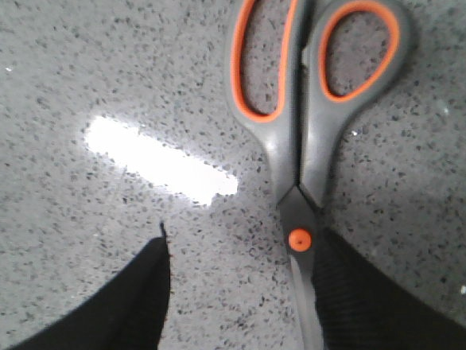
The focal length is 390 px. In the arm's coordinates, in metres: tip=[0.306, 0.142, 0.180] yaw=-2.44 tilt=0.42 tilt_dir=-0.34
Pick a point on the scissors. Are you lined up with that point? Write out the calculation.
Scissors: at (315, 119)
Where the gripper would land: (277, 223)
Offset right in the picture ~ 0.019 m
Offset up in the picture ~ 0.048 m
Picture right, in the arm's axes = (cos(yaw), sin(yaw)) = (cos(-2.44), sin(-2.44)) = (-0.764, -0.645)
Picture up, in the arm's axes = (-sin(yaw), cos(yaw)) = (0.645, -0.764)
Move = offset right * picture right + offset up * picture up = 0.019 * (-0.764, -0.645) + 0.048 * (0.645, -0.764) = (0.016, -0.049) m
Target = tip + move = (0.306, 0.142) + (0.016, -0.049) = (0.322, 0.093) m
Length of the move = sqrt(0.016**2 + (-0.049)**2) = 0.052 m
Lined up (within 0.02 m)? 0.052 >= 0.02, so no
